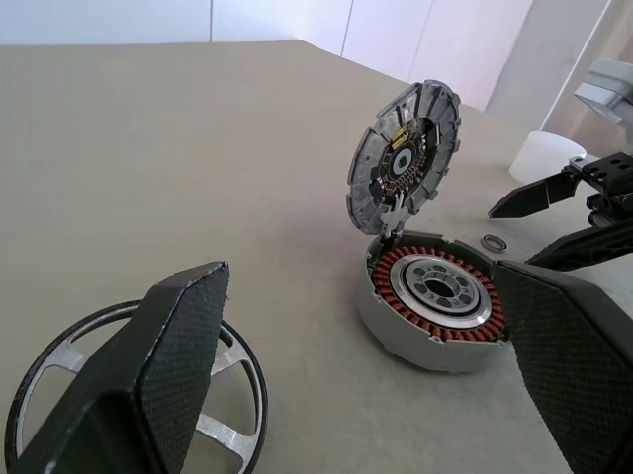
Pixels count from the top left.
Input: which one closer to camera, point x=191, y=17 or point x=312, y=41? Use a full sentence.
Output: Comparing point x=191, y=17 and point x=312, y=41, the smaller distance from the camera belongs to point x=191, y=17.
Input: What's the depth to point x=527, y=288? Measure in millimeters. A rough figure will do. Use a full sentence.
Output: In this image, the depth of point x=527, y=288 is roughly 84 mm.
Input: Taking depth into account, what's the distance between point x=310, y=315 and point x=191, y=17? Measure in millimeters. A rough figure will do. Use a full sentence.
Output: Point x=191, y=17 lies at a distance from point x=310, y=315 of about 568 mm.
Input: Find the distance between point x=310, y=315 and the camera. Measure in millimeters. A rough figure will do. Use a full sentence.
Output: The distance between the lens and point x=310, y=315 is 198 mm.
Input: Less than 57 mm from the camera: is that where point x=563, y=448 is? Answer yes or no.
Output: no
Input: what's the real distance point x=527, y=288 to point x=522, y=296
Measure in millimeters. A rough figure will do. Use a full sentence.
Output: The segment joining point x=527, y=288 and point x=522, y=296 has a length of 3 mm.
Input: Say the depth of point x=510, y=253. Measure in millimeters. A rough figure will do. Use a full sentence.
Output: The estimated depth of point x=510, y=253 from the camera is 274 mm.
